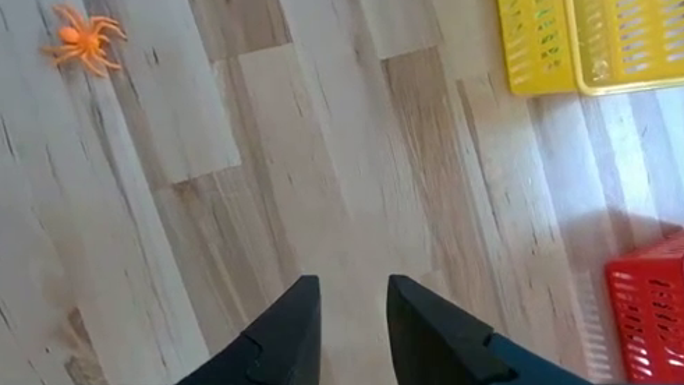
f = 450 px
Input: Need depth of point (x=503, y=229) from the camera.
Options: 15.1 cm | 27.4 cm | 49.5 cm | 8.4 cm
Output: 27.4 cm
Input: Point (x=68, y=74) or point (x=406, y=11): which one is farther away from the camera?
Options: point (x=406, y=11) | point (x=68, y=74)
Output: point (x=406, y=11)
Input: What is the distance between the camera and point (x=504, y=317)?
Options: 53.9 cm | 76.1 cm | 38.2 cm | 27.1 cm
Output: 27.1 cm
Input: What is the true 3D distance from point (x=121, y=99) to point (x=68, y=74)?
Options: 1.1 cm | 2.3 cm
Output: 2.3 cm
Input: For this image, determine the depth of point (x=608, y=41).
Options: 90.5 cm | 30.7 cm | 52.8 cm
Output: 30.7 cm
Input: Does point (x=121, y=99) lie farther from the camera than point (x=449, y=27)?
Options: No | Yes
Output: No
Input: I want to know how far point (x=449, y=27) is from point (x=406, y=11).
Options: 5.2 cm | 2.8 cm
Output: 2.8 cm
